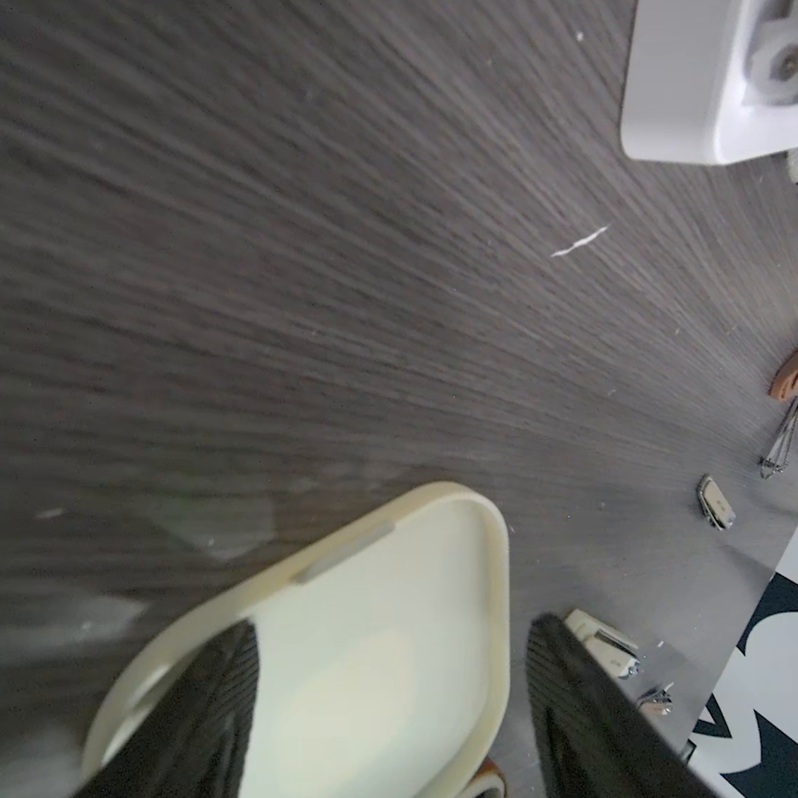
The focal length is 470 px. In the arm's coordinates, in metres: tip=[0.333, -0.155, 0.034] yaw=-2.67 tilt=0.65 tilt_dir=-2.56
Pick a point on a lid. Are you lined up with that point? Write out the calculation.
Lid: at (375, 629)
Going straight down, the gripper lands at: (340, 595)
Offset right in the image ≈ 0.009 m
Offset up in the image ≈ -0.016 m
Image right, in the arm's axes = (cos(yaw), sin(yaw)) = (cos(-2.67), sin(-2.67)) = (-0.891, -0.454)
Image up, in the arm's axes = (-sin(yaw), cos(yaw)) = (0.454, -0.891)
Move = offset right * image right + offset up * image up = 0.009 * (-0.891, -0.454) + (-0.016) * (0.454, -0.891) = (-0.015, 0.010) m
Goal = tip + move = (0.333, -0.155) + (-0.015, 0.010) = (0.318, -0.145) m
Length of the move = sqrt((-0.015)^2 + 0.010^2) = 0.018 m
Lined up (within 0.02 m)? 0.018 < 0.02, so yes
